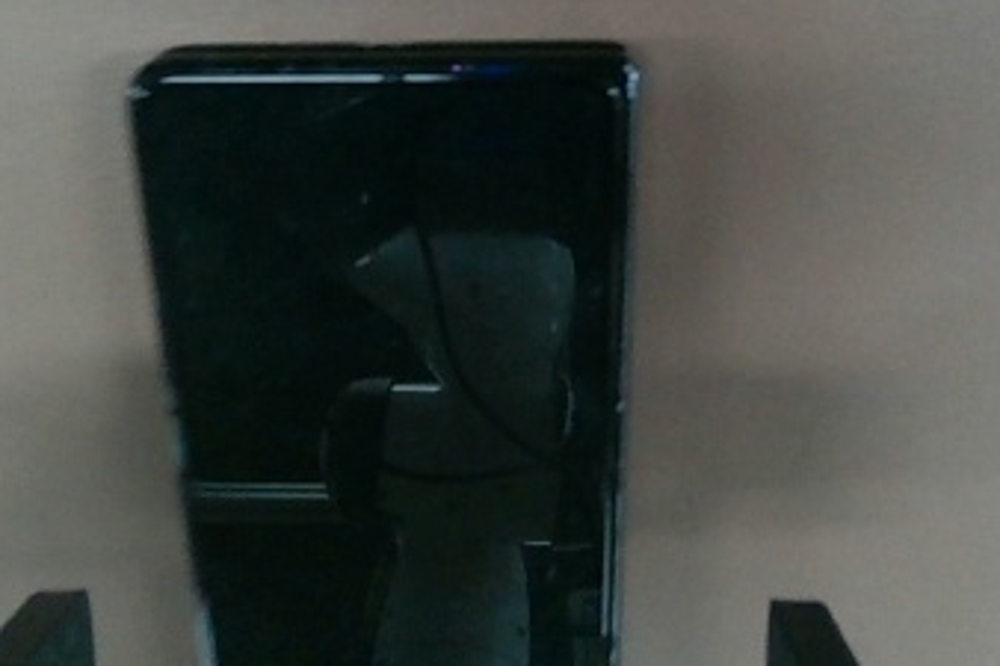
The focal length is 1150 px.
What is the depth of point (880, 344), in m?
0.184
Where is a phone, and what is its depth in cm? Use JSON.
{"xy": [386, 226], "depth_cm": 16.0}
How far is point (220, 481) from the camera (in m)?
0.176
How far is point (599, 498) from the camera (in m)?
0.177
